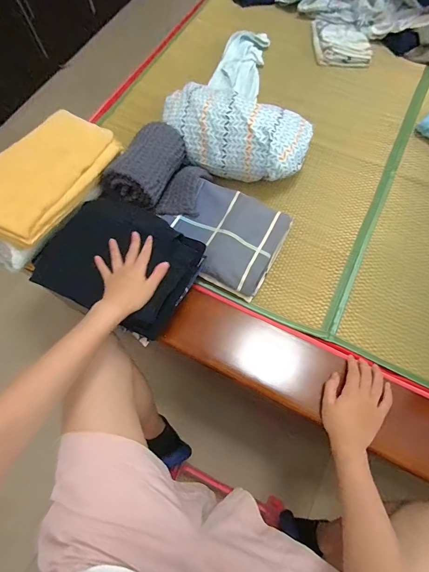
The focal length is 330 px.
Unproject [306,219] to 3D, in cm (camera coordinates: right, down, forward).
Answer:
(20.4, -14.7, 72.7)

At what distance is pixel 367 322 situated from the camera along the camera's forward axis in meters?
0.622

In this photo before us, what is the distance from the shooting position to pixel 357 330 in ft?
2.012

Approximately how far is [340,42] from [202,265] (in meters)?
0.814

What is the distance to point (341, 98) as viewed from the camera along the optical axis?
1.024 metres

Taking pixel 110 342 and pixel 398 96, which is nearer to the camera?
pixel 110 342

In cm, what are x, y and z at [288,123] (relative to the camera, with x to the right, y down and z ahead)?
(15.2, -33.6, 67.3)

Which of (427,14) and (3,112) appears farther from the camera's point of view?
(3,112)

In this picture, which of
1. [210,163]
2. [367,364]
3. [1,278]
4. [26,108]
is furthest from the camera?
[26,108]

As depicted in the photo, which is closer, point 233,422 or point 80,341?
point 80,341

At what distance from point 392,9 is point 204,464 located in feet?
4.628

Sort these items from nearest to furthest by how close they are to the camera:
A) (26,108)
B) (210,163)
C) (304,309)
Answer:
(304,309), (210,163), (26,108)

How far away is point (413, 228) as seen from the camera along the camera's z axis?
0.697m

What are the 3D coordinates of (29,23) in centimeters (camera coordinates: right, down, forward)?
(-82.2, -116.6, 145.0)

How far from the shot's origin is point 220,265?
62.4 centimetres

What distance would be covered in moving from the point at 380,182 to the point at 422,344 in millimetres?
374

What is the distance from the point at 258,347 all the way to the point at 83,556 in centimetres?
38.6

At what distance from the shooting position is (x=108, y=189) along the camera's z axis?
0.669 m

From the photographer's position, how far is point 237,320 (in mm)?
618

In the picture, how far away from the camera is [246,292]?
0.626m

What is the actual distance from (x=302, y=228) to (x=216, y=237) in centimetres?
20.2

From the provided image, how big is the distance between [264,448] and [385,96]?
1.120 metres

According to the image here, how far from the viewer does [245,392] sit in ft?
3.382
